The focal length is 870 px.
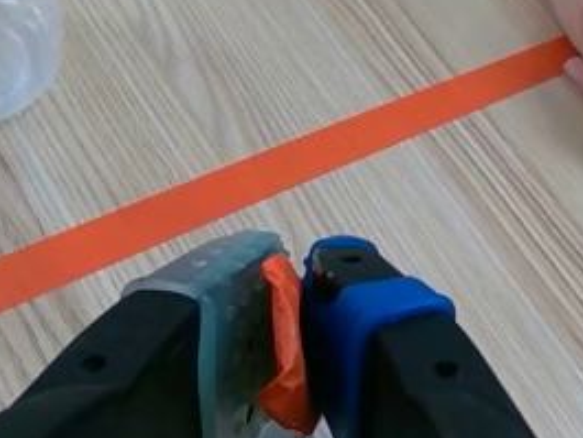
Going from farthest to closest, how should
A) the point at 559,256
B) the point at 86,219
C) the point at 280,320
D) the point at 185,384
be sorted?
the point at 559,256 → the point at 86,219 → the point at 280,320 → the point at 185,384

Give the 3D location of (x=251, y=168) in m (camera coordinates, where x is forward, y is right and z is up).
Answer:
(0.353, -0.015, 0.020)

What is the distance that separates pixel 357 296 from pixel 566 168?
0.300 meters

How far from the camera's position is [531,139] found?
38.5cm

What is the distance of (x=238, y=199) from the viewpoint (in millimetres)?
344

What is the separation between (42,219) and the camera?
1.071ft

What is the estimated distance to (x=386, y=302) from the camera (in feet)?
0.338

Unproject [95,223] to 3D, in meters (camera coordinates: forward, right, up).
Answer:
(0.328, -0.072, -0.002)

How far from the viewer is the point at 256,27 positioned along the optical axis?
391mm

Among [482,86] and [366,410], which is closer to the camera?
[366,410]

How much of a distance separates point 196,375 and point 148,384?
14 millimetres

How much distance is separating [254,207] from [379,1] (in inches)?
5.31

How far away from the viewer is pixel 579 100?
1.324 feet

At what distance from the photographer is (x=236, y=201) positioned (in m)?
0.344

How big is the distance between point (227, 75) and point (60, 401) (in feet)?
0.994

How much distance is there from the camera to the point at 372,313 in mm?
101

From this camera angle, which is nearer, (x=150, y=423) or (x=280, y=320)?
(x=150, y=423)

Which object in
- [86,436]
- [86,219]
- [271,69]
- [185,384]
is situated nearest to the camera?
[86,436]

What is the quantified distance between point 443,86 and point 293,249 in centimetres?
11.4

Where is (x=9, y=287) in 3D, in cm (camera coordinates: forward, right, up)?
(31.0, -9.8, -2.4)

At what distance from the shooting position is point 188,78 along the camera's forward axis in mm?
371

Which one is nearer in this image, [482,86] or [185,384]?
[185,384]

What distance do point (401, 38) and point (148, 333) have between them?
1.078 ft
